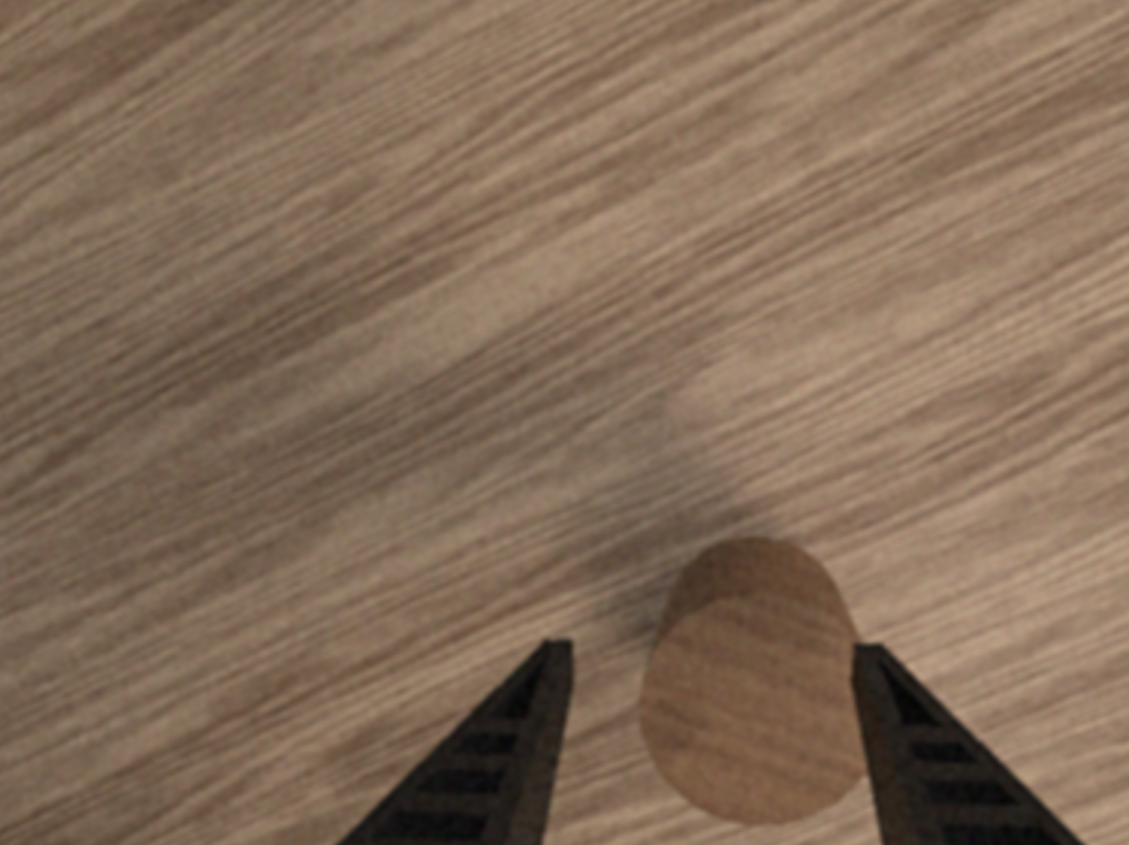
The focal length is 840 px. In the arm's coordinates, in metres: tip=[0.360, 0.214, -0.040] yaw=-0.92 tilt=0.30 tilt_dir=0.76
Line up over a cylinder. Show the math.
Cylinder: at (753, 686)
Going straight down, the gripper lands at: (715, 625)
Gap right in the image: about 0.007 m
Gap up in the image: about -0.011 m
Image right, in the arm's axes = (cos(yaw), sin(yaw)) = (cos(-0.92), sin(-0.92)) = (0.606, -0.796)
Image up, in the arm's axes = (-sin(yaw), cos(yaw)) = (0.796, 0.606)
Move = gap right * image right + gap up * image up = 0.007 * (0.606, -0.796) + (-0.011) * (0.796, 0.606) = (-0.005, -0.012) m
Goal = tip + move = (0.360, 0.214) + (-0.005, -0.012) = (0.355, 0.202) m
Length of the move = sqrt((-0.005)^2 + (-0.012)^2) = 0.013 m
Lined up already (within 0.02 m)? 0.013 < 0.02, so yes
